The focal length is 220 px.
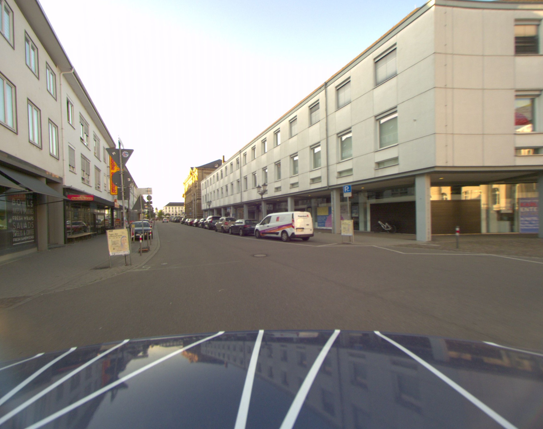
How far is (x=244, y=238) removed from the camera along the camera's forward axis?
16.9 meters

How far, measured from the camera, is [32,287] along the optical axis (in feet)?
18.4

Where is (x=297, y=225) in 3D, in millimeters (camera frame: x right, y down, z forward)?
(1463, 647, 12944)

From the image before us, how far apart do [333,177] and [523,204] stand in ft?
37.6

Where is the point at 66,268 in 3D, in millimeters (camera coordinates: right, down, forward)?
(-7460, 1954, 7796)

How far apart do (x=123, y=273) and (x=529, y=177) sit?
19.9m

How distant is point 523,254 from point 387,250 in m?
4.51

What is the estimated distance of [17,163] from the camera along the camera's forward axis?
29.1 ft

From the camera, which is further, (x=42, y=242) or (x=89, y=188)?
(x=89, y=188)

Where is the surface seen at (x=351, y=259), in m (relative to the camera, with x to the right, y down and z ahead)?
(2.84, 1.62, 8.13)

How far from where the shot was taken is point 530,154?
40.0 ft

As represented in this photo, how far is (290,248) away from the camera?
36.5 feet

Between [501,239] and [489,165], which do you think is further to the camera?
[501,239]

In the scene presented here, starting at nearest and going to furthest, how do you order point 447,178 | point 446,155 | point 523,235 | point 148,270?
point 148,270
point 446,155
point 447,178
point 523,235

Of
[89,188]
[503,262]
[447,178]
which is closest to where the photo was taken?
[503,262]

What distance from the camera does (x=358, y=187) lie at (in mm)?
16375

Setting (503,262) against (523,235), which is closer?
(503,262)

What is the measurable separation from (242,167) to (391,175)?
80.3 feet

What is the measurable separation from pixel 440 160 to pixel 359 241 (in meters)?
5.64

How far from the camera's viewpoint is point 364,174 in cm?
1455

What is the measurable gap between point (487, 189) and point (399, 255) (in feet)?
38.0

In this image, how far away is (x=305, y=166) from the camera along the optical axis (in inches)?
788

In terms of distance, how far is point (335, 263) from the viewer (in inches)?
291
